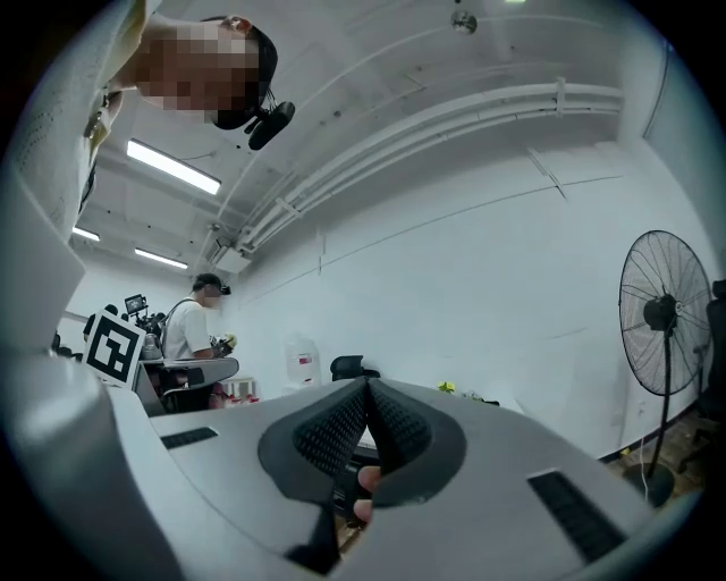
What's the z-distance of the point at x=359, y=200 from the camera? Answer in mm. approx. 2077 mm
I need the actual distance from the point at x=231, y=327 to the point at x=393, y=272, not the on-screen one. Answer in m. approx. 3.993 m
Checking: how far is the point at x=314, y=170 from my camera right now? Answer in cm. approx. 223.5 cm
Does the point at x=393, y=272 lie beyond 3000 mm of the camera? no
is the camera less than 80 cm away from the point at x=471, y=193 no
